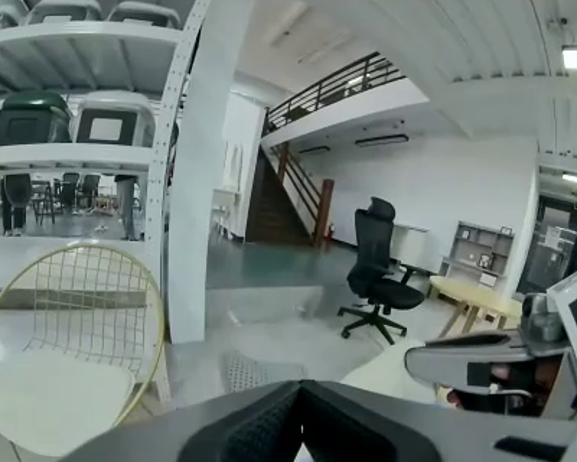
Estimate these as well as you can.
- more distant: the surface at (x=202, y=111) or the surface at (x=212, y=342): the surface at (x=212, y=342)
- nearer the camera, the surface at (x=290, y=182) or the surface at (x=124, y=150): the surface at (x=124, y=150)
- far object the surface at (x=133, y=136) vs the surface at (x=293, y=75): the surface at (x=293, y=75)
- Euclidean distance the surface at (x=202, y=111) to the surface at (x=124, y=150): 2.1ft
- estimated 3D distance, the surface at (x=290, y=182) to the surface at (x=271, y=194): 2.9ft
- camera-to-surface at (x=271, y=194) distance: 16.5ft
